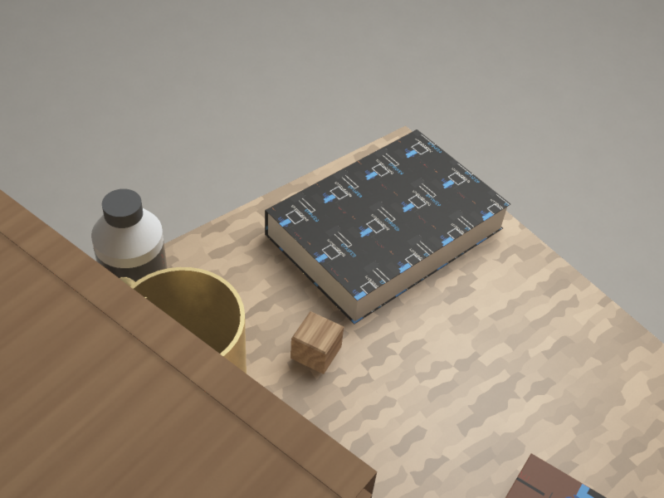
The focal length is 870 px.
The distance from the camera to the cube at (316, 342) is 0.69 m.
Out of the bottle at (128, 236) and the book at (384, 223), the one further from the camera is the book.
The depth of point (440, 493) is 0.65 m.
